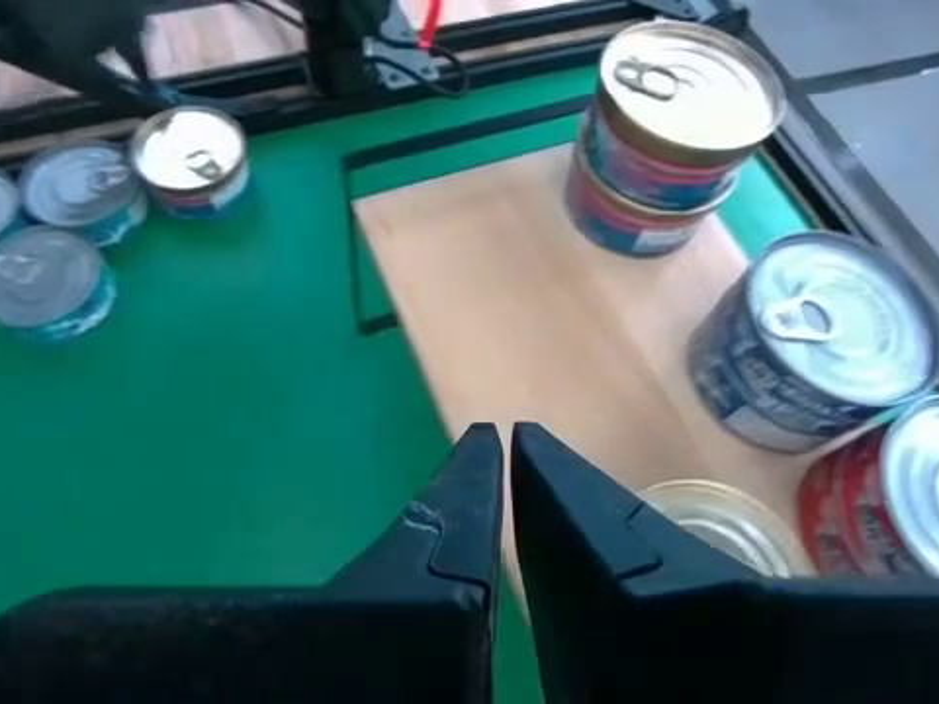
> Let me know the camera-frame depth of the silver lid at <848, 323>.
276 millimeters
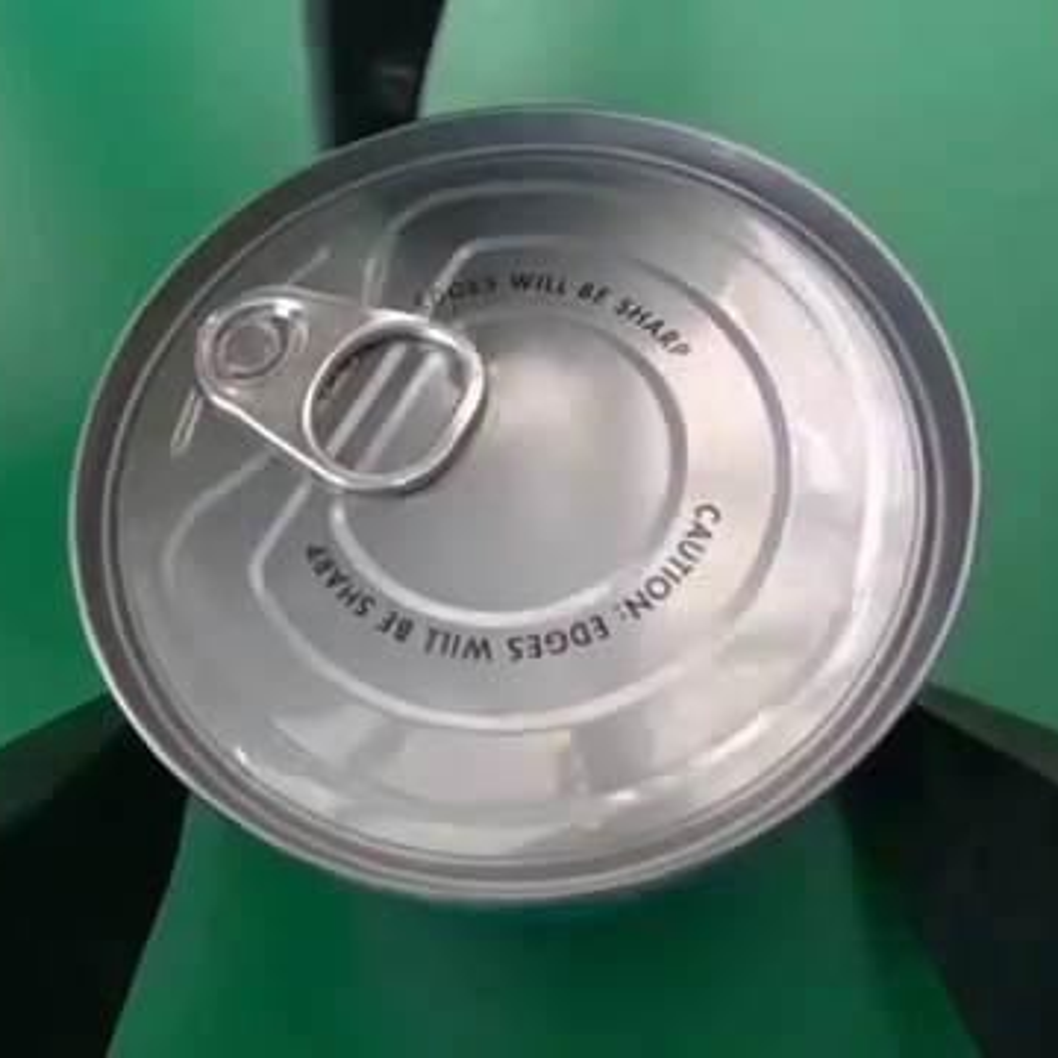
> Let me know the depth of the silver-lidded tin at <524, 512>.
85 millimeters
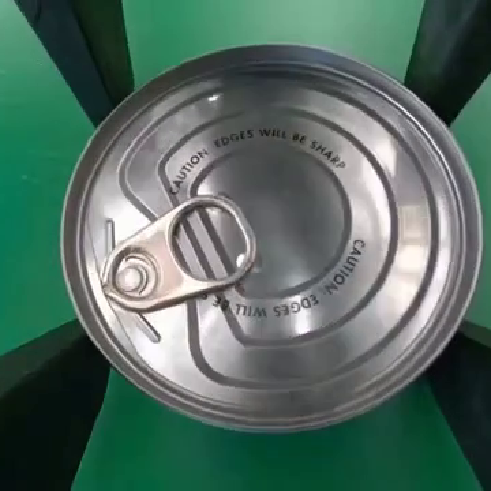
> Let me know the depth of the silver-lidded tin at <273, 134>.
86 millimeters
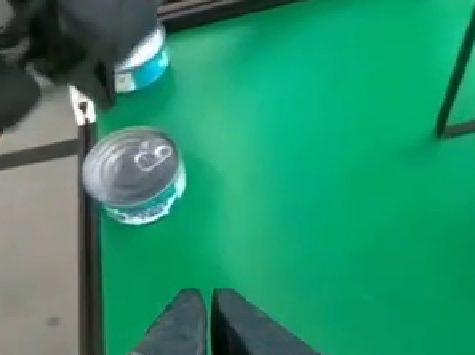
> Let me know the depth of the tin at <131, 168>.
443 millimeters
